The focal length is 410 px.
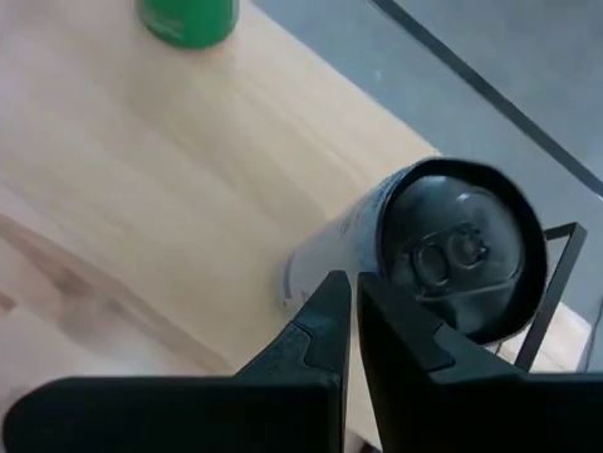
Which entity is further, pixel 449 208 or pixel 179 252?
pixel 179 252

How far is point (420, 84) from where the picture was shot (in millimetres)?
1532

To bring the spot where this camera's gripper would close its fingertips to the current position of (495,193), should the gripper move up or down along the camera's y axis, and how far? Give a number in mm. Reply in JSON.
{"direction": "up", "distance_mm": 29}

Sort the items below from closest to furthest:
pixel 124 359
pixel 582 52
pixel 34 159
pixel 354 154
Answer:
pixel 34 159 < pixel 354 154 < pixel 124 359 < pixel 582 52

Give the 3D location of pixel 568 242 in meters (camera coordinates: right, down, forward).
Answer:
(0.184, 0.011, 0.271)

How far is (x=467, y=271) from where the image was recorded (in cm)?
12.2

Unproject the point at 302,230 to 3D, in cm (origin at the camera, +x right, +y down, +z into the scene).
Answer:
(0.1, 0.3, 26.8)

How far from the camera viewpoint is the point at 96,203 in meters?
0.245

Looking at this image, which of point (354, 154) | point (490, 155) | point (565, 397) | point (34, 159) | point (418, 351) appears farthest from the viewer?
point (490, 155)

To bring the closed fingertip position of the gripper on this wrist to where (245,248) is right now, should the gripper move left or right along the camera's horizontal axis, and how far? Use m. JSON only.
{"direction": "left", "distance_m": 0.051}

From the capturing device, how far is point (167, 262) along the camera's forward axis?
0.809ft

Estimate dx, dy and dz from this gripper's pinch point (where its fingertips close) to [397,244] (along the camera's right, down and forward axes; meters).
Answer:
(0.013, -0.012, 0.015)

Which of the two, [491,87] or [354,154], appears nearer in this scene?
[354,154]

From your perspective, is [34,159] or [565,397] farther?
[34,159]

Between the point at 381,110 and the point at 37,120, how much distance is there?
0.731ft

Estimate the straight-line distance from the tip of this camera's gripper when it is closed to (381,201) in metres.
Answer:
0.033

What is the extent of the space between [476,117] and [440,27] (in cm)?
40.4

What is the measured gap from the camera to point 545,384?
3.4cm

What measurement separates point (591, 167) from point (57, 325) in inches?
75.83

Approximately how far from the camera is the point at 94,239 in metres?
0.241

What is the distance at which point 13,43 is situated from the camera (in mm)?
254

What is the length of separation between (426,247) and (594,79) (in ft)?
7.070

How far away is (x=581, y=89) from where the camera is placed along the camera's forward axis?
67.09 inches

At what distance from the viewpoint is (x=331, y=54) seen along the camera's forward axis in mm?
1479

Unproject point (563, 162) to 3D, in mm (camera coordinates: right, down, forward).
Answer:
(1066, -258, 1599)

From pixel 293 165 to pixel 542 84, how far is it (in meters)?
1.810

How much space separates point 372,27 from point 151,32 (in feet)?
4.819
